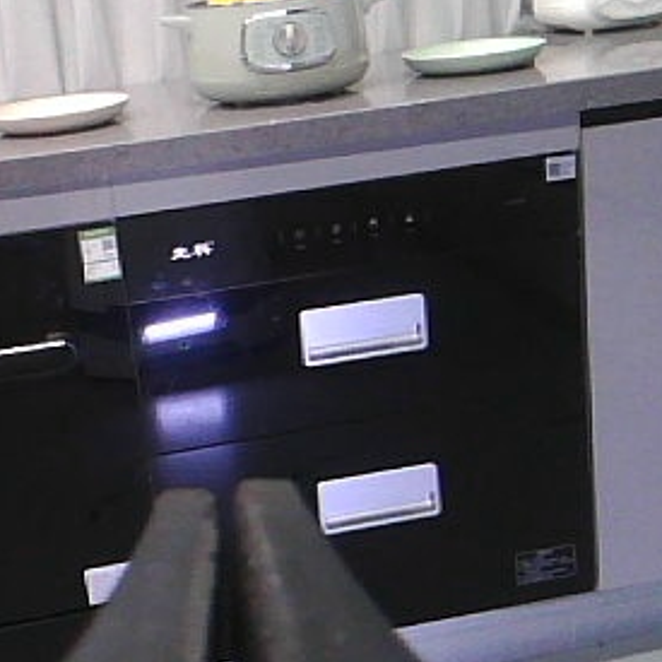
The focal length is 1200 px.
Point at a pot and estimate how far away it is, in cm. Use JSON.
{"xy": [282, 46], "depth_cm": 148.6}
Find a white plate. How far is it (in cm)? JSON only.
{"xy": [68, 111], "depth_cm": 149.5}
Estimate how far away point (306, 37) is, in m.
1.487
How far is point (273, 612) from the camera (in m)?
0.095
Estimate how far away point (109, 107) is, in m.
1.521
